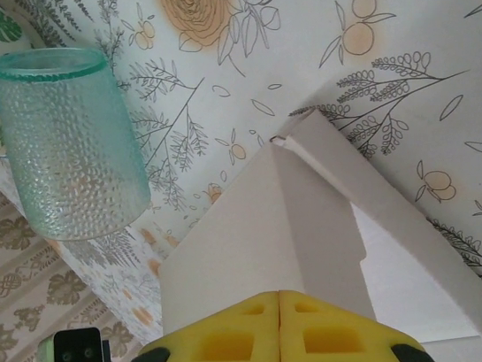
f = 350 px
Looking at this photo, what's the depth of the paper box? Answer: 0.123 meters
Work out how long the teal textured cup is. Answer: 0.111 meters
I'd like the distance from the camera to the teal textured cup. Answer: 0.183 meters
